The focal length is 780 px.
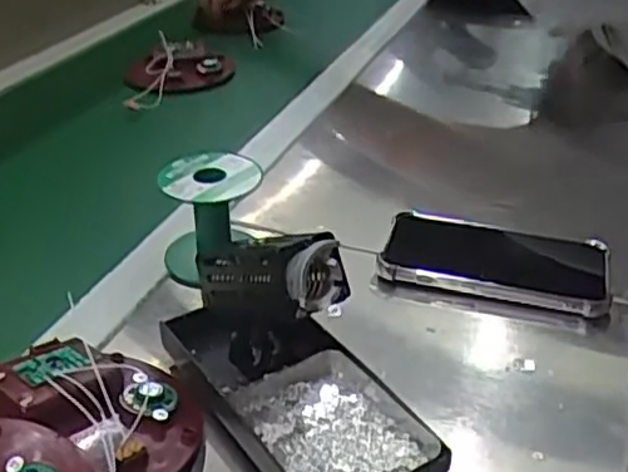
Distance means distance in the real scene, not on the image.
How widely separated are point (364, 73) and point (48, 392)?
648mm

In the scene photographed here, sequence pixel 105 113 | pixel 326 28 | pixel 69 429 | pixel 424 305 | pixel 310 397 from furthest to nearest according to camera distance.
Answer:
1. pixel 326 28
2. pixel 105 113
3. pixel 424 305
4. pixel 310 397
5. pixel 69 429

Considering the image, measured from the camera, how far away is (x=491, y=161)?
3.338 feet

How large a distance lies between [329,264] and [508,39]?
3.057 ft

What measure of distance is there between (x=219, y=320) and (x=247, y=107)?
75.8cm

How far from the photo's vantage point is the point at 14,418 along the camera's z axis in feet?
1.188

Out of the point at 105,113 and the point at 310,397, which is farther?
the point at 105,113

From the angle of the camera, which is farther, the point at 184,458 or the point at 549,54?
the point at 549,54

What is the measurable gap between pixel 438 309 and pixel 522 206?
0.488 feet

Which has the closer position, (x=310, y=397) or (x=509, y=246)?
(x=310, y=397)

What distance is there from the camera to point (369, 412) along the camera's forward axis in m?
0.403

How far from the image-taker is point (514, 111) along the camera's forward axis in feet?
3.875

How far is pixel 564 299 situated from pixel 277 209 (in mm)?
236

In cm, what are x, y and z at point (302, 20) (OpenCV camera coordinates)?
(-1.5, -29.1, 105.1)

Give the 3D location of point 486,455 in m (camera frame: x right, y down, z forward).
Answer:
(0.087, 0.110, 0.393)

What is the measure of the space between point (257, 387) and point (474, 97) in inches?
33.70

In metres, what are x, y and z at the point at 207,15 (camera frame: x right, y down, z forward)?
(-0.142, -0.293, 1.032)

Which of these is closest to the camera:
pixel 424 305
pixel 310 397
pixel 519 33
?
pixel 310 397

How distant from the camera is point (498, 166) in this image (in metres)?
1.033

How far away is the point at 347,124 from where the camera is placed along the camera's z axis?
0.870 m

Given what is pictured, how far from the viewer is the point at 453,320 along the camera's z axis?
20.20 inches

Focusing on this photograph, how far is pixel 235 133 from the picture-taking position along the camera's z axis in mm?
1202

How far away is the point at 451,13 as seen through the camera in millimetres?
1078
